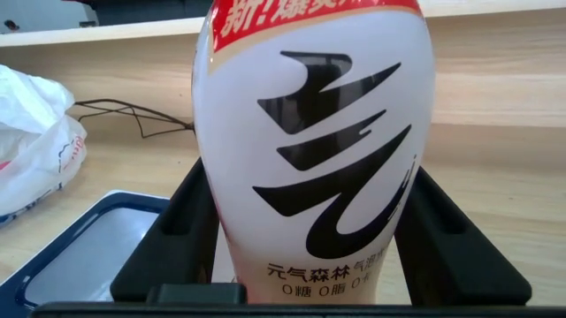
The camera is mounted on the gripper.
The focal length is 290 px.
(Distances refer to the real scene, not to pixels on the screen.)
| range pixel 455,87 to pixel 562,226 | 9.3 inches. |
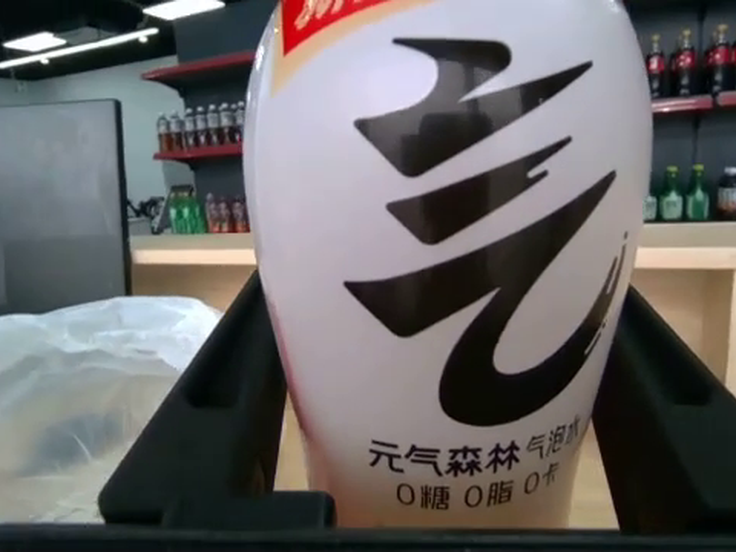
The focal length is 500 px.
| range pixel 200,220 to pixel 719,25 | 88.0 inches. |
